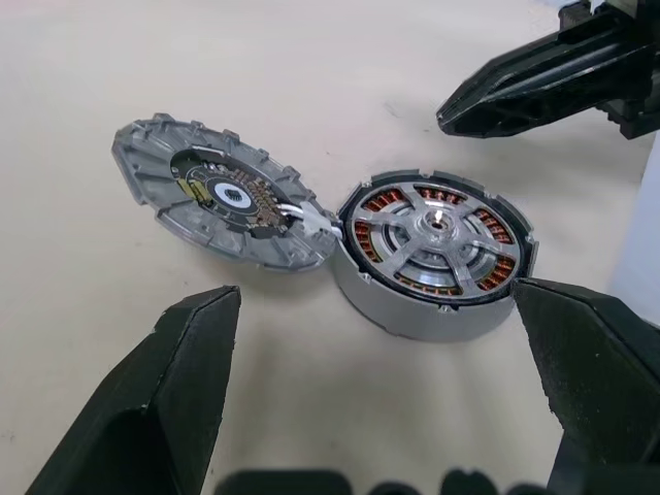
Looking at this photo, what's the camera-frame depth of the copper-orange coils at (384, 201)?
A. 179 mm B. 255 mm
A. 179 mm

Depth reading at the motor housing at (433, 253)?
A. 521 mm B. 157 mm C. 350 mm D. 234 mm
B. 157 mm

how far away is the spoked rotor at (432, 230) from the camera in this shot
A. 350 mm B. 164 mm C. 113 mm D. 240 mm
B. 164 mm

